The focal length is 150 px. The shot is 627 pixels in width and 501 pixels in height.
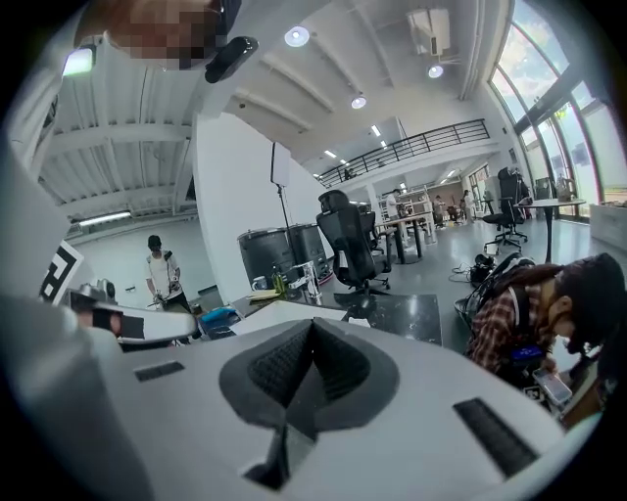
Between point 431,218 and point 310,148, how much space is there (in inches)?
212.20

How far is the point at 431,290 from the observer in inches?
51.21

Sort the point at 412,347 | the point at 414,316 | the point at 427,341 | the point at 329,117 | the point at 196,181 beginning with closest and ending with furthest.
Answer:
the point at 412,347 → the point at 427,341 → the point at 414,316 → the point at 196,181 → the point at 329,117

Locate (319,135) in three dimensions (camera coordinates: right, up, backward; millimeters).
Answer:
(303, 4615, -5213)

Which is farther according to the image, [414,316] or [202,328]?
[202,328]

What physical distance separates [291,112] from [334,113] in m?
1.638

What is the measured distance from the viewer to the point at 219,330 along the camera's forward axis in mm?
531

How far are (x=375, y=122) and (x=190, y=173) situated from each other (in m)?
6.051

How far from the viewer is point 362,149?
17.568 ft

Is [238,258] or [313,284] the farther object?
[238,258]

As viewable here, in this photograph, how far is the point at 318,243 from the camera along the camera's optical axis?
2.533 meters

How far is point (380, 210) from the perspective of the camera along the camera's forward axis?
5.017 meters

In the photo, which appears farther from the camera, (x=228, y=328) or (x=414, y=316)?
(x=228, y=328)

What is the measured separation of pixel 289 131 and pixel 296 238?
18.124ft

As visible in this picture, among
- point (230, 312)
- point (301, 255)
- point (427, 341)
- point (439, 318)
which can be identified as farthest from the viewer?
point (301, 255)

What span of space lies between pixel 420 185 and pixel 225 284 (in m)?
6.831

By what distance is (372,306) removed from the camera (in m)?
0.483

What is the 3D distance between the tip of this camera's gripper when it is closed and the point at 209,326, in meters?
0.747

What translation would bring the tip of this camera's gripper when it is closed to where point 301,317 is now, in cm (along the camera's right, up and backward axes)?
(-3.8, -22.5, -44.9)

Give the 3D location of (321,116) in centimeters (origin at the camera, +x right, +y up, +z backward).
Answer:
(36.0, 505.1, -459.4)

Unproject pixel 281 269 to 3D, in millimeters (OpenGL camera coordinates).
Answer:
(-377, -267, -1772)

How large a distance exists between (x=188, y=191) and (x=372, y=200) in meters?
5.573

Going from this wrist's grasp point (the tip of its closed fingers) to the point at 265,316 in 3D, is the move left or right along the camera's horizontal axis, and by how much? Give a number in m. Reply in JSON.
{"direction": "left", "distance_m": 0.203}

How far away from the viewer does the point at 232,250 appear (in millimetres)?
1282

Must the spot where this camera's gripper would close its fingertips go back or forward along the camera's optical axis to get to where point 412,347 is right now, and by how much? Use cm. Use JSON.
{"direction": "back", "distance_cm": 4.9}

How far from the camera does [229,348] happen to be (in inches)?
2.37

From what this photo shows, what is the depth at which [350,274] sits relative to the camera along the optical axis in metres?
1.262
